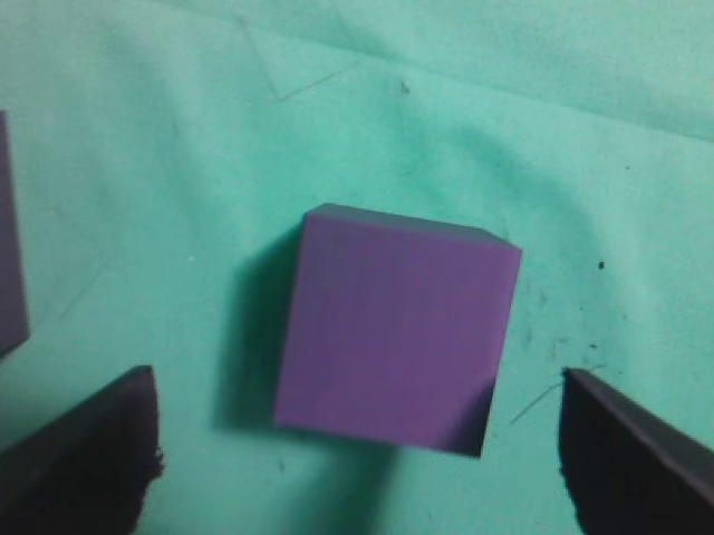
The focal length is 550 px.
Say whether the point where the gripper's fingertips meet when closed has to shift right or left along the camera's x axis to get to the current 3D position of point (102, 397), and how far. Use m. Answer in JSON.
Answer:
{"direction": "left", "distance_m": 0.045}

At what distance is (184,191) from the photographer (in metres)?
0.194

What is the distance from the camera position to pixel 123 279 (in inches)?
7.84

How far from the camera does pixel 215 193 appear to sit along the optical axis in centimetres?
19.4

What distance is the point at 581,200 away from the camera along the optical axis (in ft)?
0.630

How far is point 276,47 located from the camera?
0.188 meters

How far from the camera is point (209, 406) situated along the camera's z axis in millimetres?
204

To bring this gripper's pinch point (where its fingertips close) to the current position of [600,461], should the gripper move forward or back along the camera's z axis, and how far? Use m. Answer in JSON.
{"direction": "back", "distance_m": 0.021}

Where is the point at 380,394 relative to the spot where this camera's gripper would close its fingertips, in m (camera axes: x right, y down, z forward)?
(0.007, 0.013, 0.024)

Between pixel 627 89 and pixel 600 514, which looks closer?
pixel 600 514

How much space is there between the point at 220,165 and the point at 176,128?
0.065 ft

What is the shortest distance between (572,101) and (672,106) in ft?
0.109

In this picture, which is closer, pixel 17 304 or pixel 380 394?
pixel 380 394

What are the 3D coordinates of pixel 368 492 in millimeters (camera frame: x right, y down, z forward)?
(3, 92, 207)

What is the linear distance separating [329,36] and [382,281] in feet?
0.308

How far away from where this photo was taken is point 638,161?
7.48 inches

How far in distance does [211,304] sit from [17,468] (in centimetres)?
12.3

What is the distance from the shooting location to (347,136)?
0.190 m

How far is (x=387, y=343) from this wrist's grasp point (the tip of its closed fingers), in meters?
0.025

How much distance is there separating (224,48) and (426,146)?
0.253ft

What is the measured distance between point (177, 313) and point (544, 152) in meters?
0.143

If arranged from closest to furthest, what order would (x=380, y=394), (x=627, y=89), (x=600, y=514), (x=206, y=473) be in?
(x=600, y=514)
(x=380, y=394)
(x=627, y=89)
(x=206, y=473)

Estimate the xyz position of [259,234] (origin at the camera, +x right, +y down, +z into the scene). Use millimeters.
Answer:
(-36, -5, 194)

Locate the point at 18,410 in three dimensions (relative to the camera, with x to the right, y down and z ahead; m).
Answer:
(-0.126, 0.060, 0.204)

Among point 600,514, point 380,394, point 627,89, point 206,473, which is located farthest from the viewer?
point 206,473

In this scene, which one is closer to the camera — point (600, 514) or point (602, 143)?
point (600, 514)

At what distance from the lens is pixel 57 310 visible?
200 mm
